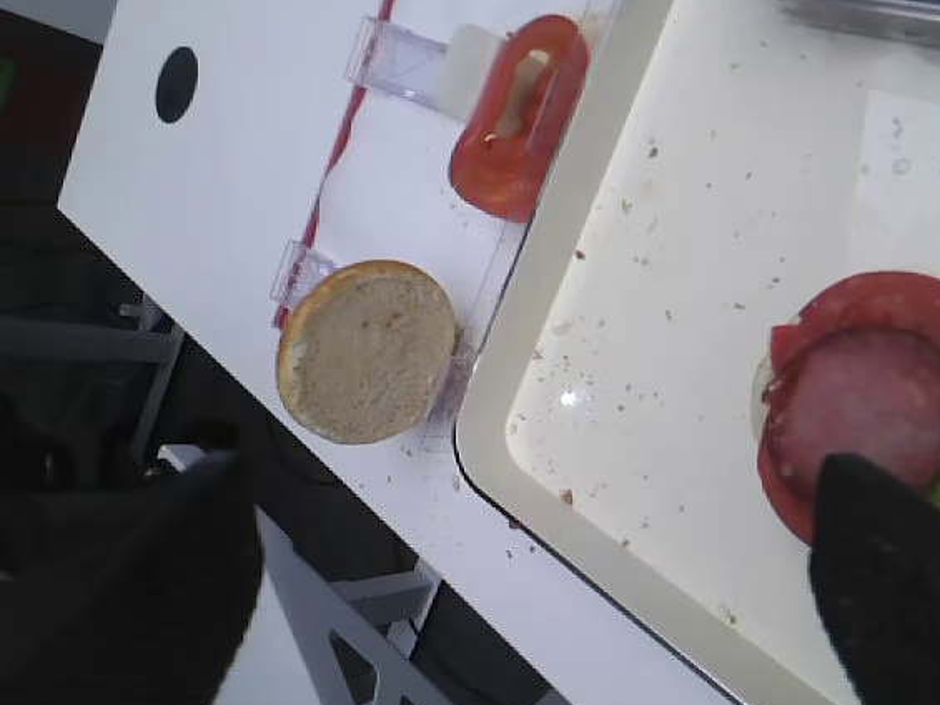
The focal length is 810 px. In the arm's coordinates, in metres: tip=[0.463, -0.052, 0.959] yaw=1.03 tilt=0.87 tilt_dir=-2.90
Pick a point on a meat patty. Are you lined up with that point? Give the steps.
Meat patty: pixel (877, 394)
Where the gripper would land if lowered vertically: (906, 484)
Offset right in the picture ≈ 0.004 m
Offset up in the picture ≈ 0.026 m
Picture right, in the arm's axes = (cos(yaw), sin(yaw)) = (cos(1.03), sin(1.03)) = (0.515, 0.857)
Picture up, in the arm's axes = (-sin(yaw), cos(yaw)) = (-0.857, 0.515)
Move = offset right * picture right + offset up * picture up = 0.004 * (0.515, 0.857) + 0.026 * (-0.857, 0.515) = (-0.020, 0.017) m
New position = tip + move = (0.463, -0.052) + (-0.020, 0.017) = (0.443, -0.035) m
Distance to move = sqrt((-0.020)^2 + 0.017^2) = 0.026 m
Lined up (within 0.02 m)? 0.026 >= 0.02, so no
